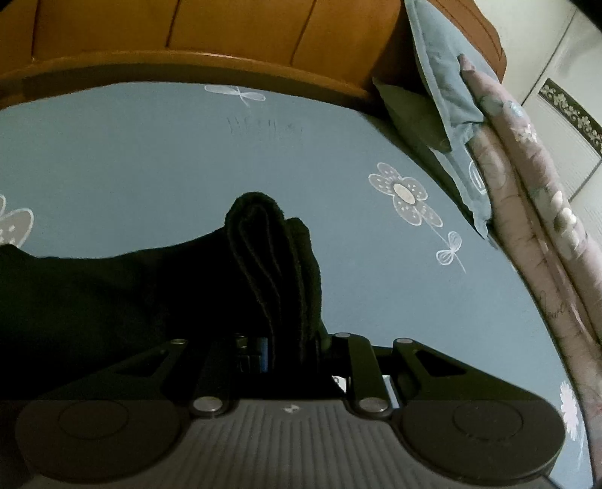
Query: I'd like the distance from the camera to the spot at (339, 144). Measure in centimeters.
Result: 45.8 cm
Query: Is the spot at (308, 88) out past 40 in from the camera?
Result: nope
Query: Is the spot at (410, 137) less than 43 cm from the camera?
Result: nope
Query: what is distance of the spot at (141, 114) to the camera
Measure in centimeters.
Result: 31.0 cm
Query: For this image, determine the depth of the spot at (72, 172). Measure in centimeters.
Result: 21.2 cm
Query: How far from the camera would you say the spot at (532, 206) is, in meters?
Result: 0.448 m
